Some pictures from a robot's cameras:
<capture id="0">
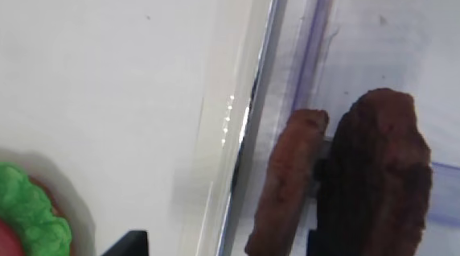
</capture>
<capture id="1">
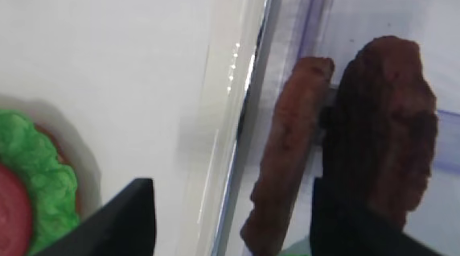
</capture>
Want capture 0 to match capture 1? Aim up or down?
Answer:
down
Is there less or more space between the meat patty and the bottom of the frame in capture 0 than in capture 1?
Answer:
less
